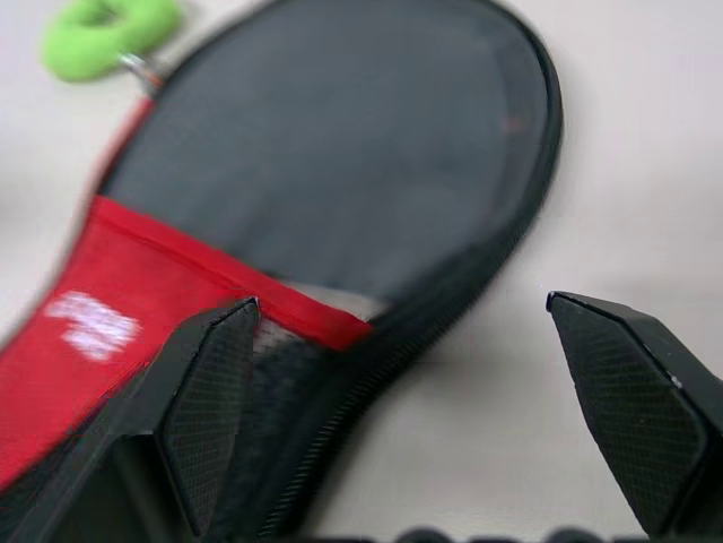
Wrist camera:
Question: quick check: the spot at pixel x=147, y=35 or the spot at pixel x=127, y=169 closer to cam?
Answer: The spot at pixel x=127, y=169.

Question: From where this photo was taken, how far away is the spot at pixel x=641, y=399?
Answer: 7.1 centimetres.

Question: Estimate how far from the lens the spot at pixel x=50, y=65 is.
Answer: 27.8 centimetres.

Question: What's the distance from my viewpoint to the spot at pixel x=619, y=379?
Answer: 7.6 centimetres.

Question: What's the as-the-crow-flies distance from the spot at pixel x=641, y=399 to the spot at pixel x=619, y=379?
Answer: 0.6 centimetres.

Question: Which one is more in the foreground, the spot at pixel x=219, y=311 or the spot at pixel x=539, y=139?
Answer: The spot at pixel x=219, y=311.

